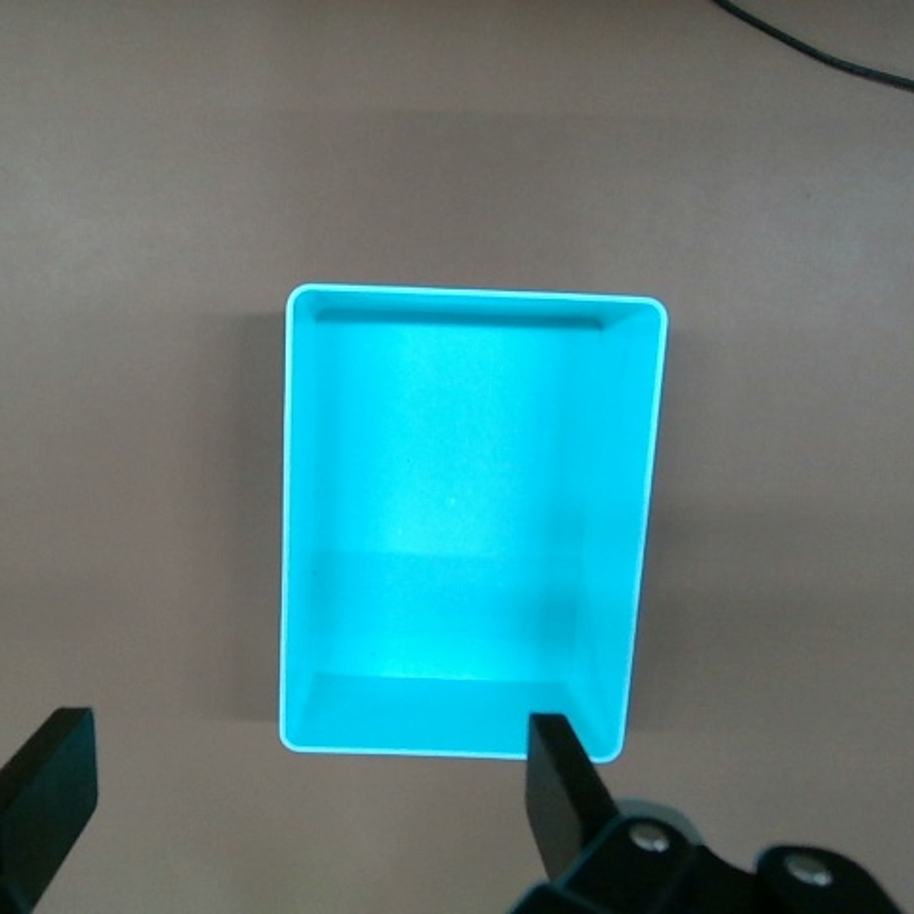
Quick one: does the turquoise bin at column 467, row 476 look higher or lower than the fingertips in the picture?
higher
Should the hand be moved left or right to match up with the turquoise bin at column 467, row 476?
right
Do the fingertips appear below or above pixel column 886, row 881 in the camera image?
above
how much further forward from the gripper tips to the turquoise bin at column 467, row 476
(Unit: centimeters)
41.0 cm
